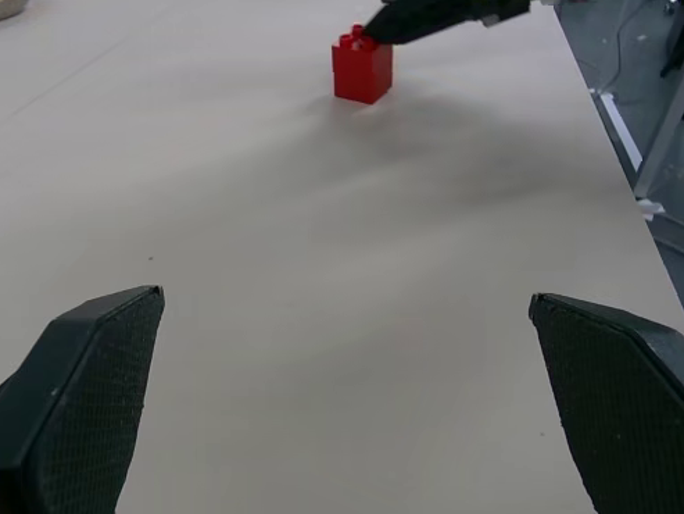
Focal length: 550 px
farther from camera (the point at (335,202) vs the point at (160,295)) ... The point at (335,202)
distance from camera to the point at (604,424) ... 3.1 inches
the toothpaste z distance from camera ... Toothpaste not found
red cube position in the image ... (364,67)
